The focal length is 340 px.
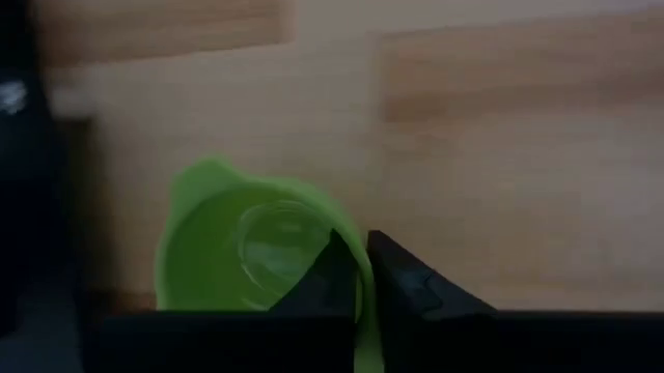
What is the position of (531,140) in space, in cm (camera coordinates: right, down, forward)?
(6.2, -1.6, 10.5)

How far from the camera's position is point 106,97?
0.131m

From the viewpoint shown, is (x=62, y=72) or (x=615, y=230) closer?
(x=615, y=230)

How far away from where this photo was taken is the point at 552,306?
4.38 inches

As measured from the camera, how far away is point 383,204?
0.384 ft

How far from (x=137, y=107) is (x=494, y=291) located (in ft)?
0.486

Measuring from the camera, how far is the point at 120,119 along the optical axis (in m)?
0.132

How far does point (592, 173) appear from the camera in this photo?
0.338 feet

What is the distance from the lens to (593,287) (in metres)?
0.108

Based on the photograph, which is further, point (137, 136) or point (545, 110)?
point (137, 136)

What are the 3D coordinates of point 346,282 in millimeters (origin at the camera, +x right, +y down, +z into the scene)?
(2, 19, 69)

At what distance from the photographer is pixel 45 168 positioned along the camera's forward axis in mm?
117

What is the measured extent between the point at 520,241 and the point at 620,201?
0.031m

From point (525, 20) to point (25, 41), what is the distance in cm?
17.6

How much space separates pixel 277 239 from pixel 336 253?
4.0cm

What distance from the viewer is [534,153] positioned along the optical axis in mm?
105

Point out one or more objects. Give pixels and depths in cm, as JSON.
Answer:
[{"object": "green measuring cup", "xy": [239, 249], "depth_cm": 12.0}]

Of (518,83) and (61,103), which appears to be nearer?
(518,83)
